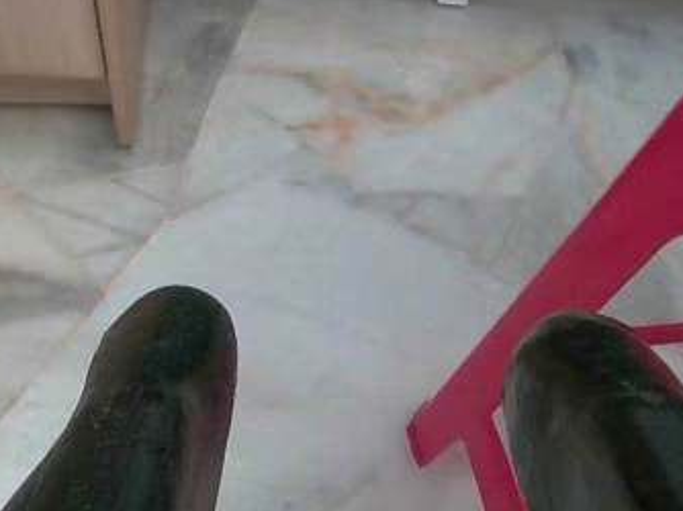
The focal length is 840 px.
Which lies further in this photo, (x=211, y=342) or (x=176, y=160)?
(x=176, y=160)

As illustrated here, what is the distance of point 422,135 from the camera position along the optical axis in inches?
36.36

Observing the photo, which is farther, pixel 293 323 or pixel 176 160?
pixel 176 160

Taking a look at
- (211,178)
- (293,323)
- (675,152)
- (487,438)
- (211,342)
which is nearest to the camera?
(211,342)

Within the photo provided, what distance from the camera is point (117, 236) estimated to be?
2.612 feet

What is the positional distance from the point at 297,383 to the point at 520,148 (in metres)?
0.391

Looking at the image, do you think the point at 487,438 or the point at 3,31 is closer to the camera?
the point at 487,438

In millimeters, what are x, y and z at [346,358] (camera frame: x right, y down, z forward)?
(4, 94, 742)

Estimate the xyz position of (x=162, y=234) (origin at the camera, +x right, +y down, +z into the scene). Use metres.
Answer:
(-0.174, -0.019, 0.802)

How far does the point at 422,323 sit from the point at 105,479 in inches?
28.39

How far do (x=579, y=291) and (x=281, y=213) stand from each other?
42.7 centimetres

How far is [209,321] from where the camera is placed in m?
0.094

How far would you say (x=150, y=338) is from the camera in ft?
0.287

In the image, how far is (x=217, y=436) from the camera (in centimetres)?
9.1

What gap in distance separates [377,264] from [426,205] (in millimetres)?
97

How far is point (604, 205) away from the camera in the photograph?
1.430ft

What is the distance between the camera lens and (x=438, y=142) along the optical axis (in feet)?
3.026

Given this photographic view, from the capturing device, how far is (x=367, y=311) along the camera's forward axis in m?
0.776

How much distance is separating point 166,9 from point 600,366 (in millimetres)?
988

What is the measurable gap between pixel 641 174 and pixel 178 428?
373 millimetres

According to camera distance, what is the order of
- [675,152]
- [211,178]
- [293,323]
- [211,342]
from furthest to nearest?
[211,178], [293,323], [675,152], [211,342]

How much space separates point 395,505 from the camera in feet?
2.175

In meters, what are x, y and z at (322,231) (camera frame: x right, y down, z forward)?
(-0.020, -0.022, 0.827)
